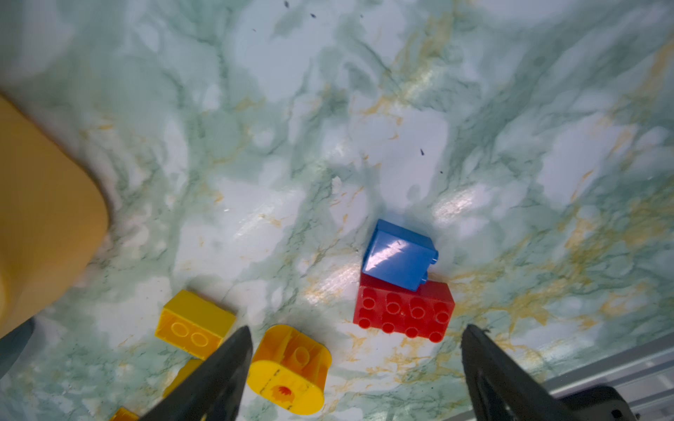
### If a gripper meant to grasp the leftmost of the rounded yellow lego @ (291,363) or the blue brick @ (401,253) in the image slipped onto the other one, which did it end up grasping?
the blue brick

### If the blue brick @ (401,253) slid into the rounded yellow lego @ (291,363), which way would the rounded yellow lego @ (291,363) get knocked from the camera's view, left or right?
left

